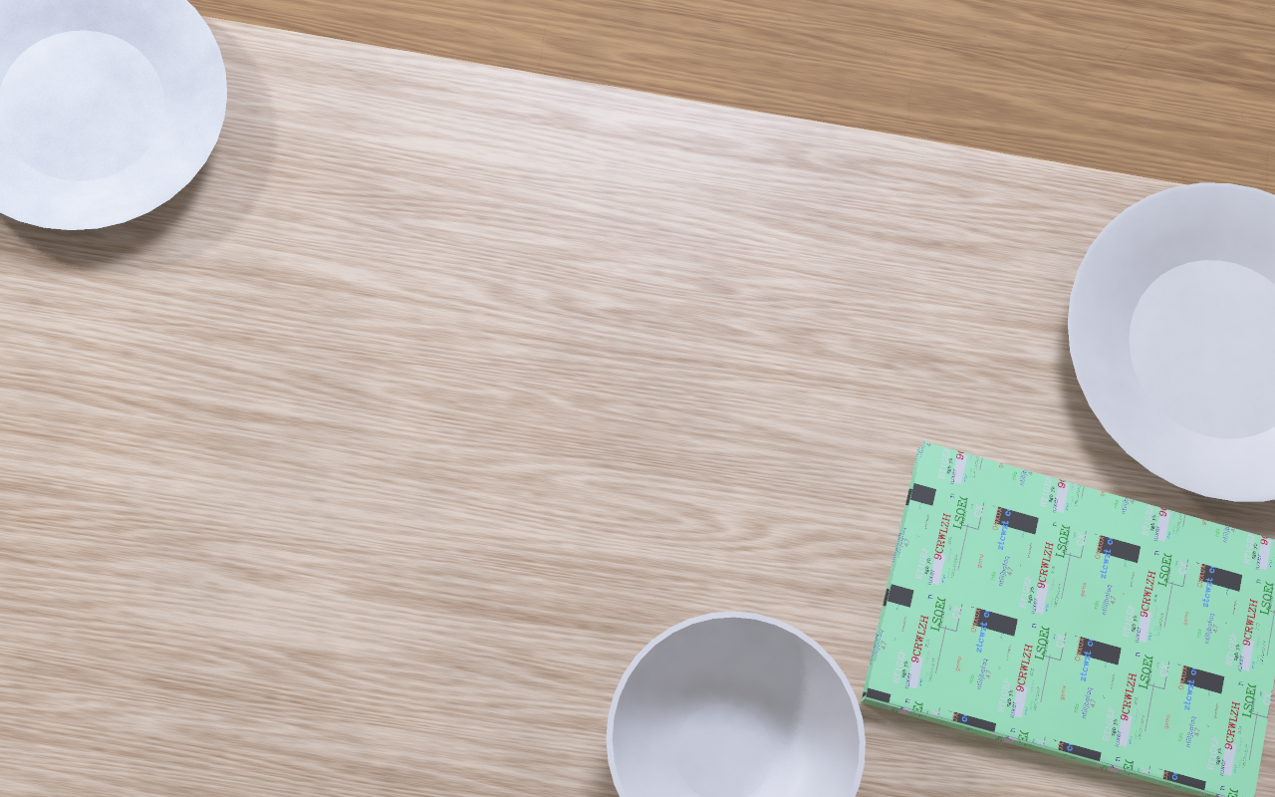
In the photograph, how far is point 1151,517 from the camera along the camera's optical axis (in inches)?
47.51

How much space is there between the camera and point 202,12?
1935mm

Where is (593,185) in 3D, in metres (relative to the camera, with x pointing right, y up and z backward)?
(-0.024, 0.115, -1.239)

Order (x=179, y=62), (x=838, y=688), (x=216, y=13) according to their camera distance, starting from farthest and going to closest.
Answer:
1. (x=216, y=13)
2. (x=179, y=62)
3. (x=838, y=688)

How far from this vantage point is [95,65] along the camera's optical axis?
1223 millimetres

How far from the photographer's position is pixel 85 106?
121.5 cm

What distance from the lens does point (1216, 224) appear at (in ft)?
4.14

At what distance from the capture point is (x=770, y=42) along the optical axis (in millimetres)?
1987

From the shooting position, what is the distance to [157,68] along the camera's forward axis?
1.23 m

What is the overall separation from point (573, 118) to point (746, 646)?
30.8cm

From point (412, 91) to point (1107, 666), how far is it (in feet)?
1.58

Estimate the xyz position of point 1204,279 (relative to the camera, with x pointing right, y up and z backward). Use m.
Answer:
(0.313, 0.066, -1.259)

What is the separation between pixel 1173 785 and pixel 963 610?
13.9 centimetres

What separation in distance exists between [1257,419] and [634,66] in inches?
33.69

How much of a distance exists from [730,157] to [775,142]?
2.7 cm

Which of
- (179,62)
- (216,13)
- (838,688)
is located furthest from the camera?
(216,13)

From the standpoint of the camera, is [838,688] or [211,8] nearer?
[838,688]

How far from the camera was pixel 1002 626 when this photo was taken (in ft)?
3.87

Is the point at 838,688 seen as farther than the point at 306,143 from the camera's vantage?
No

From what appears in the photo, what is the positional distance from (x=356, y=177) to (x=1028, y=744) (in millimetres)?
462

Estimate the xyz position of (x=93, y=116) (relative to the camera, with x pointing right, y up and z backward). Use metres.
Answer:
(-0.290, 0.150, -1.214)

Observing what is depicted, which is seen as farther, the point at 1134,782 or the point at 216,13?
the point at 216,13

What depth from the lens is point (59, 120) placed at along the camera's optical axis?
1211 mm
